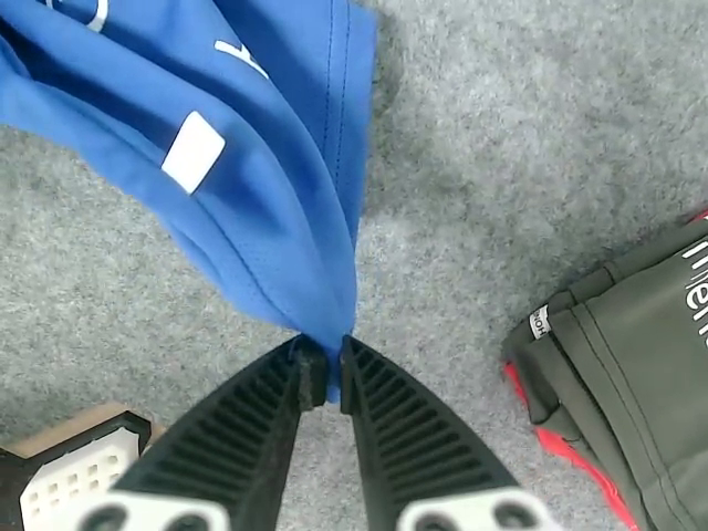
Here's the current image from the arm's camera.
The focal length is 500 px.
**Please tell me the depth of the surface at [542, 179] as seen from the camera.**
9.2 in

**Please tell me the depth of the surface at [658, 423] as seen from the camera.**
9.4 in

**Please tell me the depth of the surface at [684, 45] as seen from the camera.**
8.8 in

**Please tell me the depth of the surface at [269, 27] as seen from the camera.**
7.4 in

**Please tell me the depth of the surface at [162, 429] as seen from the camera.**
9.8 in

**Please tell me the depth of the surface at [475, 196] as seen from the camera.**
9.2 in

